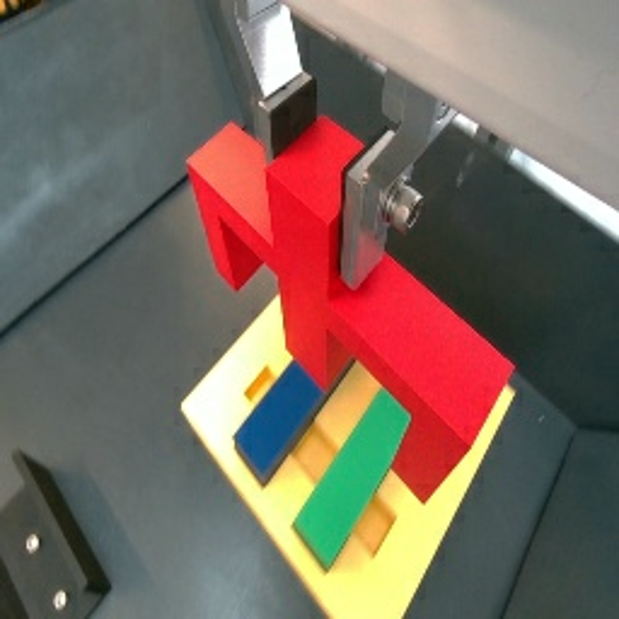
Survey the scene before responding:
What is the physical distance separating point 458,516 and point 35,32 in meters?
0.612

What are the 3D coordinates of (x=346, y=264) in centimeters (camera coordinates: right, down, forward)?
(1.6, -1.2, 13.4)

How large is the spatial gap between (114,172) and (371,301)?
0.456m

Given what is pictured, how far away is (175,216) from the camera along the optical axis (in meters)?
0.516

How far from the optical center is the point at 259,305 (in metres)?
0.463

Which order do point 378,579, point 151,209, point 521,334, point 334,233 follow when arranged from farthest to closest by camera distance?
point 151,209, point 521,334, point 378,579, point 334,233

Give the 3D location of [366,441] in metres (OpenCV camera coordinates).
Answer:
(0.054, 0.083, 0.317)

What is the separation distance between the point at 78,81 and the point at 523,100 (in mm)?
539

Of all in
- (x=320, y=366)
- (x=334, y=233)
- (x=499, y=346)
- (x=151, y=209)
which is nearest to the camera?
(x=334, y=233)

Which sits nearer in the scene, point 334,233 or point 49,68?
point 334,233

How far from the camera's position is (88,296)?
0.461 metres

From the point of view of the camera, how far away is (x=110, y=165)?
19.10 inches

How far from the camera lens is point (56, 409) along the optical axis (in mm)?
403

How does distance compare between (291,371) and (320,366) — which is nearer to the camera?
(320,366)

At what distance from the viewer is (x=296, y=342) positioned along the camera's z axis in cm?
19.3

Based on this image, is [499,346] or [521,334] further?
[499,346]

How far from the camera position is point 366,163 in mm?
113

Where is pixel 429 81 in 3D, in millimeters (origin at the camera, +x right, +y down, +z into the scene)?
(25, -33, 73)

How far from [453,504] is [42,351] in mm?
451

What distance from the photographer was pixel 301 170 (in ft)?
0.441

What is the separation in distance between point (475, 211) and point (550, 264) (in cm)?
7.7

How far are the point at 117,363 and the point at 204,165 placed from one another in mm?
307

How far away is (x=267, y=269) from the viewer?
19.07 inches
